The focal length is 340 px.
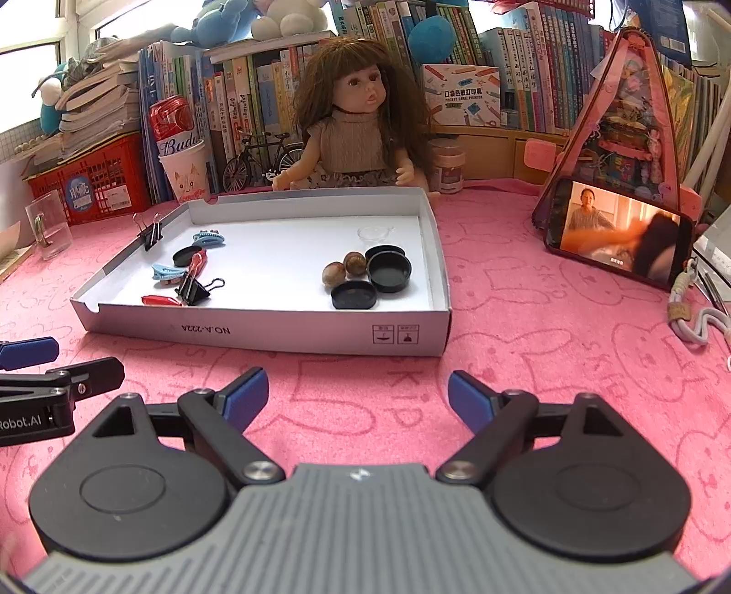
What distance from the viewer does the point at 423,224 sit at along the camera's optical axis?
33.3cm

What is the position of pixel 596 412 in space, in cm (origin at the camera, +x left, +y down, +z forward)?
(-6.3, 3.3, 7.2)

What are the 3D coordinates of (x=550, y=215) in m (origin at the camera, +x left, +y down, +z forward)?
(-0.190, -0.077, 0.300)

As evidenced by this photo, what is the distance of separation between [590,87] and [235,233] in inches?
23.90

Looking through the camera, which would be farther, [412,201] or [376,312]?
[412,201]

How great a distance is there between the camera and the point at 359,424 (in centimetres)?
16.6

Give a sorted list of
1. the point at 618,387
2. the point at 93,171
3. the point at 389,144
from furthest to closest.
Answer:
the point at 93,171 > the point at 389,144 > the point at 618,387

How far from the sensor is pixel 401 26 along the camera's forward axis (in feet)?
1.382

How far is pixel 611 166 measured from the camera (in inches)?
10.58

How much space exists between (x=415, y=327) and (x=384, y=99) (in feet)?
1.070

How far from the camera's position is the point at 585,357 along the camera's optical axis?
0.187 m

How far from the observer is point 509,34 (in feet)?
1.207

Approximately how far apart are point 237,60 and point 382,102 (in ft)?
0.888

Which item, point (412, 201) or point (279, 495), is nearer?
point (279, 495)

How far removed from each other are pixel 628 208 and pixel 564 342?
0.586ft

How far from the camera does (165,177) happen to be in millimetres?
518

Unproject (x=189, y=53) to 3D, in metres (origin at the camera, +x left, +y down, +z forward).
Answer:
(0.303, -0.418, 0.432)

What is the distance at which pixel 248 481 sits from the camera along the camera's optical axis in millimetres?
52

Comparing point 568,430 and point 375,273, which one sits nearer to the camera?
point 568,430

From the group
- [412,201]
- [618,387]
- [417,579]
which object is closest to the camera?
[417,579]

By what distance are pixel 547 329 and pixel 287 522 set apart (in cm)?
22.3

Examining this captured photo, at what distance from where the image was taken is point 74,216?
53.3cm

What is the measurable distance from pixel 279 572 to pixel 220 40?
67.3 cm
